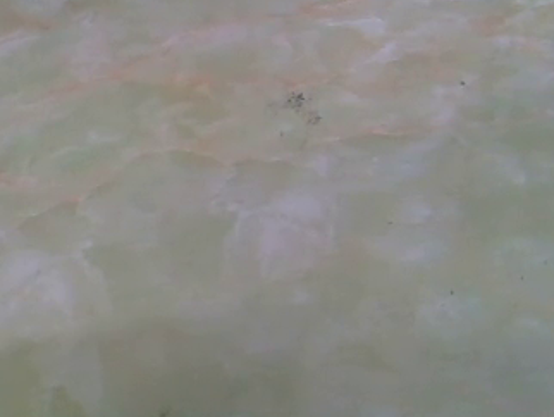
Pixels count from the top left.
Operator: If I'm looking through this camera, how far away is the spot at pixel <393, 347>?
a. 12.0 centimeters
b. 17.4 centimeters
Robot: b
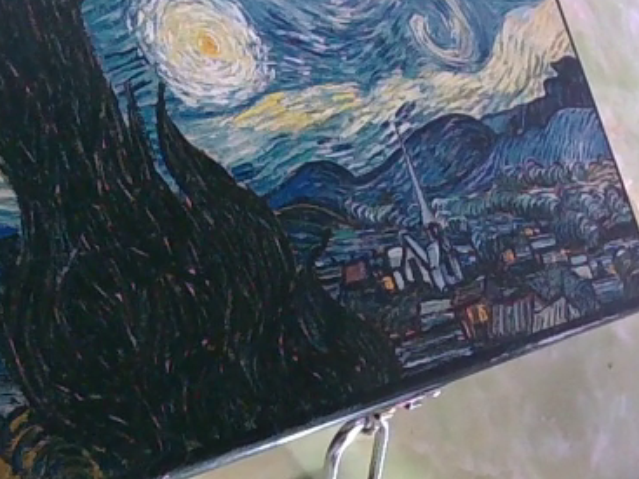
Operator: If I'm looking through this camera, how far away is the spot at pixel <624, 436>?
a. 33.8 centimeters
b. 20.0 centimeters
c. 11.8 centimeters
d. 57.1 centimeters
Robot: a
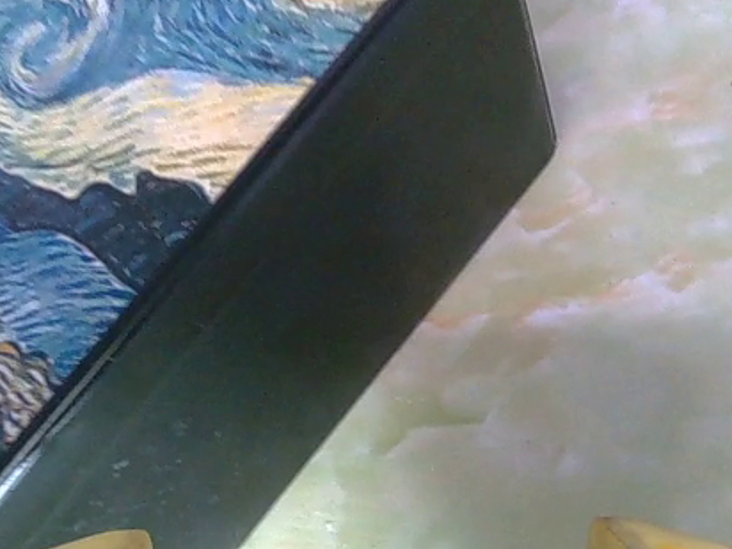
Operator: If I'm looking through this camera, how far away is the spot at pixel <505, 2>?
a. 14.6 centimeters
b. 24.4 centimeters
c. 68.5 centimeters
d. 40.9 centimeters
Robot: a
